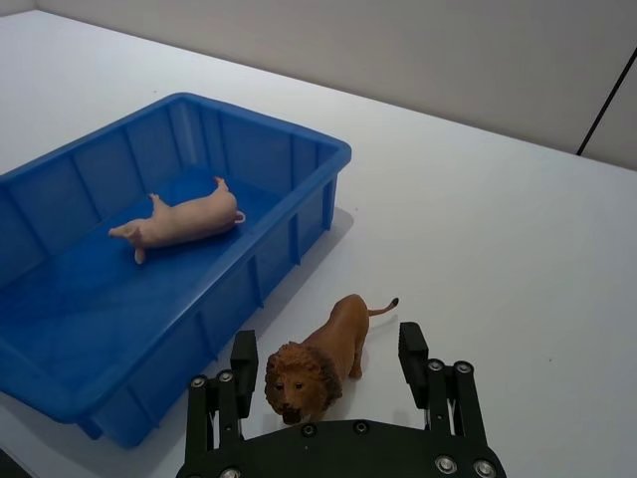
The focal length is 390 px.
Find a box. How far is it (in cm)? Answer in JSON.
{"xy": [328, 153], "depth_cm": 29.2}
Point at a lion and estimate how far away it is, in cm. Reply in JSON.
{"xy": [318, 361], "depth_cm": 16.5}
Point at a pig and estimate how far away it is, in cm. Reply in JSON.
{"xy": [190, 220], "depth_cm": 28.2}
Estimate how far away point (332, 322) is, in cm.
19.8
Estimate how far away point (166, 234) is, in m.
0.279
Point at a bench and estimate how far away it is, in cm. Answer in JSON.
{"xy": [498, 229], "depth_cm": 33.4}
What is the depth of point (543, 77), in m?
0.449
